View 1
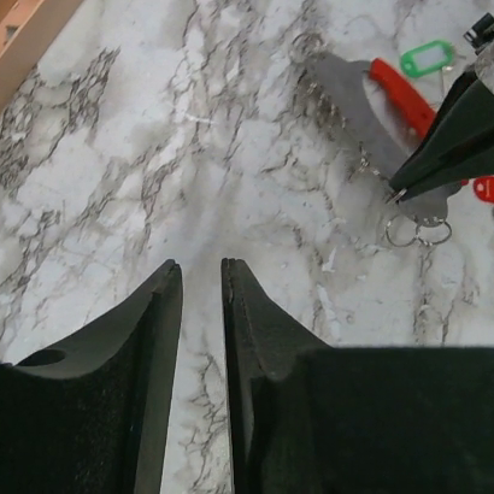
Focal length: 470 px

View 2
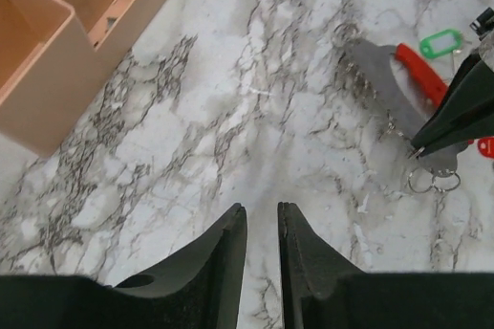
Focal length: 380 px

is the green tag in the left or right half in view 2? right
